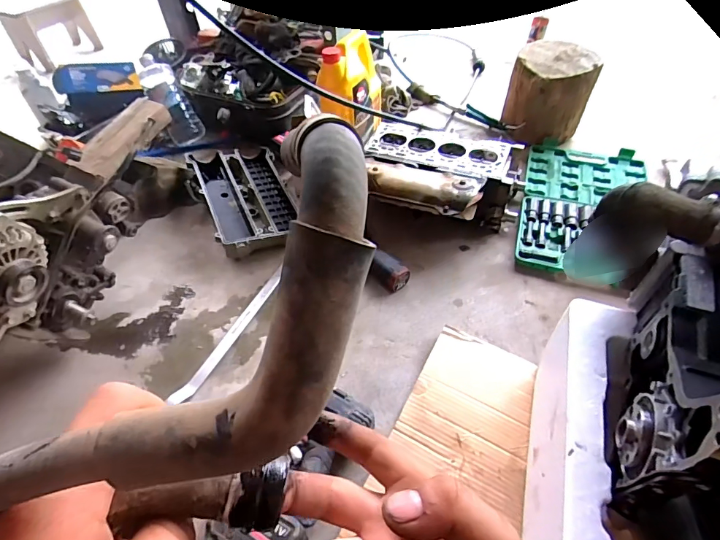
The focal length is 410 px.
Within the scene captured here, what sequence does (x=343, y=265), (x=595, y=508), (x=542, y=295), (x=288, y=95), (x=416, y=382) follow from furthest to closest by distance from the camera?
(x=288, y=95)
(x=542, y=295)
(x=416, y=382)
(x=595, y=508)
(x=343, y=265)

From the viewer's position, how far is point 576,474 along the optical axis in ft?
1.569

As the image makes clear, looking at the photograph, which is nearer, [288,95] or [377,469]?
[377,469]

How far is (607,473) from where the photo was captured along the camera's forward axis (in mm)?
482

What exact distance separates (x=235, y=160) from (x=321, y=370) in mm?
1111

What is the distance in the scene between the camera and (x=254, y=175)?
44.53 inches

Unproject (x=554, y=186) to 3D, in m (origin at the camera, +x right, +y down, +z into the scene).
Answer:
(0.507, -0.218, 1.081)

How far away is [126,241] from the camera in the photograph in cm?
101.4

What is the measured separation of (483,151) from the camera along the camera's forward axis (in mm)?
992

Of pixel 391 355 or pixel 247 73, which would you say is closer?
pixel 391 355

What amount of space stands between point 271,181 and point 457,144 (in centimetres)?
49.2

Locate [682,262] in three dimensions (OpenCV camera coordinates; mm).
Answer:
(399, -9, 514)

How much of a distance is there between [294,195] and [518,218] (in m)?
0.563

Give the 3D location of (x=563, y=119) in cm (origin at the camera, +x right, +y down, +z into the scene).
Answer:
(56.5, -41.9, 115.3)

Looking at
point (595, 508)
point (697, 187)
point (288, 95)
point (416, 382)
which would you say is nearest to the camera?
point (595, 508)

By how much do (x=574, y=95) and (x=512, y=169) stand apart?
312 millimetres

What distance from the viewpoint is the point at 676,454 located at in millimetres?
403

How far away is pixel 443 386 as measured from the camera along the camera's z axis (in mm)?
738

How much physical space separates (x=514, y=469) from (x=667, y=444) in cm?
27.5

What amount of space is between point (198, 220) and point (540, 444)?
89.4cm

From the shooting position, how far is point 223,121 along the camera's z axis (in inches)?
46.50

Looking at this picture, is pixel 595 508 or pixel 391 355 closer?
pixel 595 508

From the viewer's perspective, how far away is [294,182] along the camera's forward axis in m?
1.094
